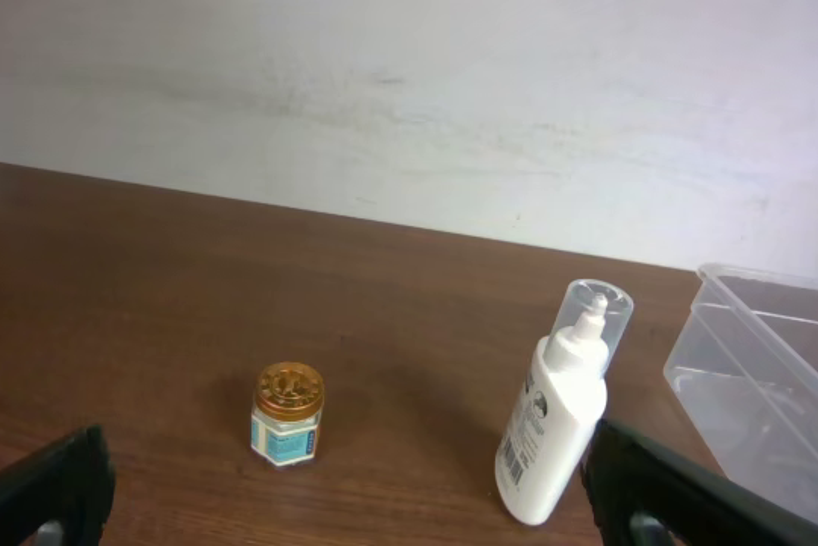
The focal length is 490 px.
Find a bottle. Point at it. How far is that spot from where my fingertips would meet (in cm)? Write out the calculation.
Where the fingertips would meet: at (349, 448), depth ≈ 9.5 cm
Bottle: at (559, 408), depth ≈ 23.1 cm
Forward = object depth − fingertip depth = 23.1 − 9.5 = 13.6 cm
Right of the fingertips ≈ 9.8 cm
Down from the fingertips ≈ 3.0 cm
Total distance = √(forward² + right² + down²) = √(13.6² + 9.8² + 3.0²) = 17.0 cm
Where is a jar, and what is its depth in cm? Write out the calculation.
Location: (290, 389)
Opposite edges: (279, 466), (294, 363)
Size in pixels = √((294 − 279)² + (466 − 363)²) = 104 px
Actual size ≈ 6.0 cm
Depth = focal length × actual size ÷ size in pixels = 490 × 6.0 ÷ 104 = 28.3 cm
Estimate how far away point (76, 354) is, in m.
0.358
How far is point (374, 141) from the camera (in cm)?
59.6
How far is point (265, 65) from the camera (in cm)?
57.2
